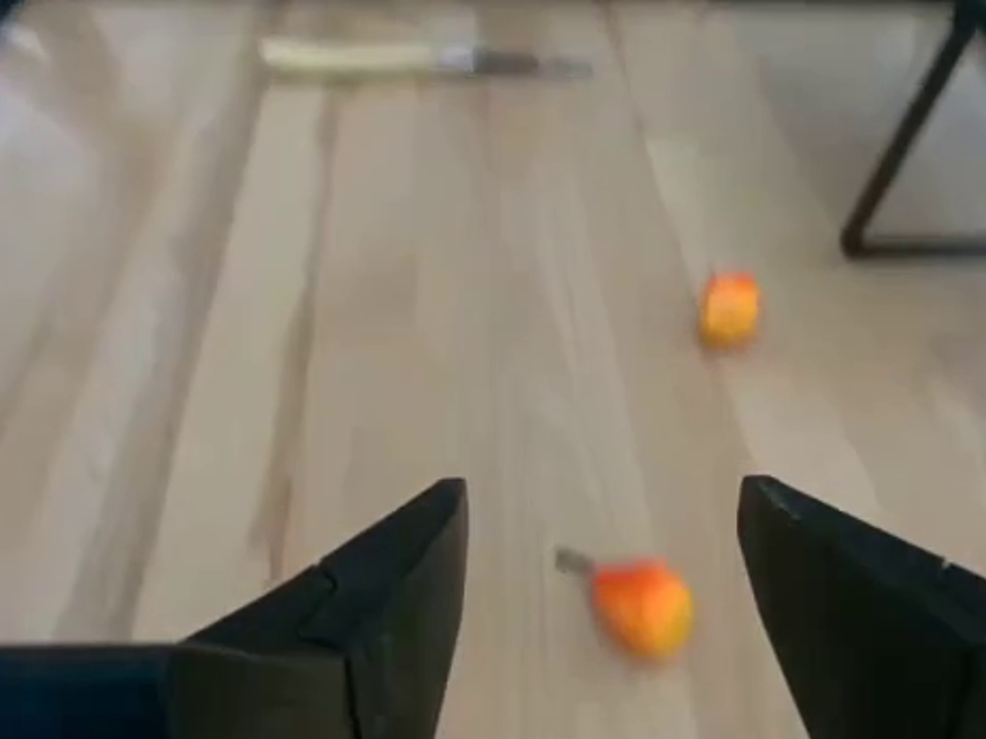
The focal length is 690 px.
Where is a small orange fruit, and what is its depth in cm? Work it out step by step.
Position in the image: (729, 311)
Edges: (726, 345), (734, 273)
Size in pixels = √((734 − 726)² + (345 − 273)²) = 72 px
Actual size ≈ 3.3 cm
Depth = focal length × actual size / size in pixels = 690 × 3.3 / 72 = 31.6 cm
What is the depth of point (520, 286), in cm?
34.1
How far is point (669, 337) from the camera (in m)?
0.327
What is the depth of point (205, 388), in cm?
29.2
